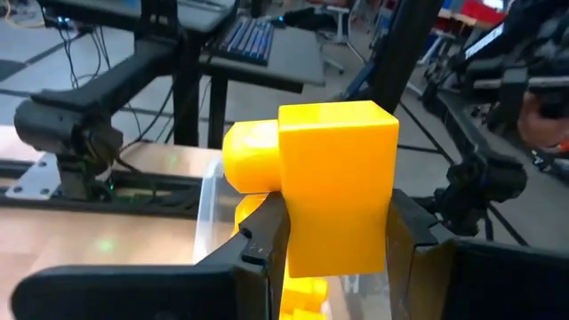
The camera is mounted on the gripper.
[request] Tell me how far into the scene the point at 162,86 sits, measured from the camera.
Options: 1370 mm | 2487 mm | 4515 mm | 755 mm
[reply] 2487 mm
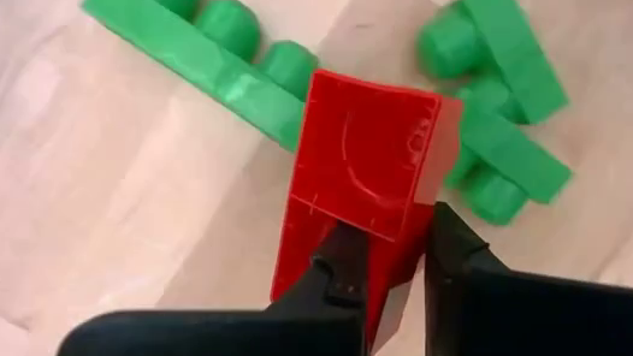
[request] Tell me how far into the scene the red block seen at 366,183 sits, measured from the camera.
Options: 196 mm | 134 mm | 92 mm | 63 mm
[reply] 92 mm
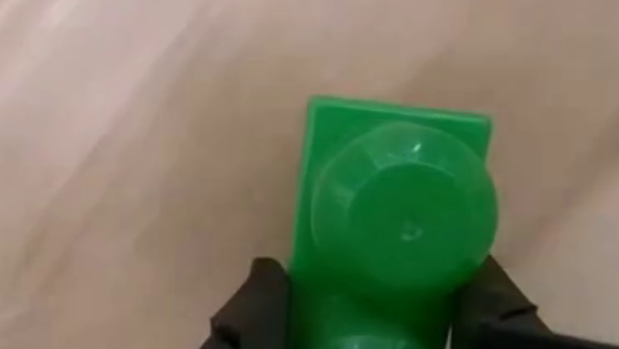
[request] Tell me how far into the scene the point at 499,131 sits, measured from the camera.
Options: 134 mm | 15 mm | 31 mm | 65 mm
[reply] 134 mm
